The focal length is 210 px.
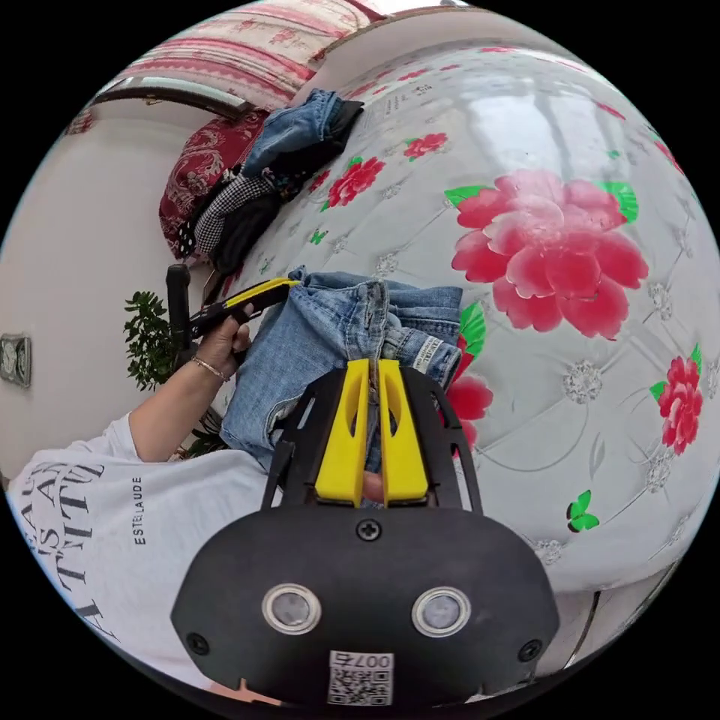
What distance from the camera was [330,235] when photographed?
44.8 centimetres

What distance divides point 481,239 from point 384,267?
0.160m

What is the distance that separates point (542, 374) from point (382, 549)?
22.8 centimetres

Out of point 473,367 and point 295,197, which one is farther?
point 295,197

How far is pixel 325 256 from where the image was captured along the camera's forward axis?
444 millimetres

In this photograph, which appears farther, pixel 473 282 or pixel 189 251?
pixel 189 251

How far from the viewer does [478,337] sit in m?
0.223

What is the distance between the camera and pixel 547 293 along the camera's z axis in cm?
17.2

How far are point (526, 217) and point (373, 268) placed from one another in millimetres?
254

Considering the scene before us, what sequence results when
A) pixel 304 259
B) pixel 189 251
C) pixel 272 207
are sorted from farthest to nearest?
pixel 189 251
pixel 272 207
pixel 304 259

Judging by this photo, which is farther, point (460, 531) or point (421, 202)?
point (421, 202)

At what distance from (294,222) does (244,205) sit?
368 millimetres

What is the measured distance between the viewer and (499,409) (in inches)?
7.87

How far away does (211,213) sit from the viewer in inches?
25.35

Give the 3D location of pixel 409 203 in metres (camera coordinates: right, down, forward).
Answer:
(0.083, -0.301, 0.309)

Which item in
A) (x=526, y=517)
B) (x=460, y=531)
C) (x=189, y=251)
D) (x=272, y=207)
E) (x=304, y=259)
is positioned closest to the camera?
(x=460, y=531)

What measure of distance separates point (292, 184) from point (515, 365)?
102.3cm

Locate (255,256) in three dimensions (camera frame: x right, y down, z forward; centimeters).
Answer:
(-49.8, -52.5, 82.1)

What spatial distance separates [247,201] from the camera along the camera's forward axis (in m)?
0.669

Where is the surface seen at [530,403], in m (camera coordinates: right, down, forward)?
(0.175, 0.035, 0.178)

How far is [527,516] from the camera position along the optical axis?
6.01 inches

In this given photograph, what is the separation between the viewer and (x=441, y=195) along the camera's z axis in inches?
10.55

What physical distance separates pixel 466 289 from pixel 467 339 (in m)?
0.065
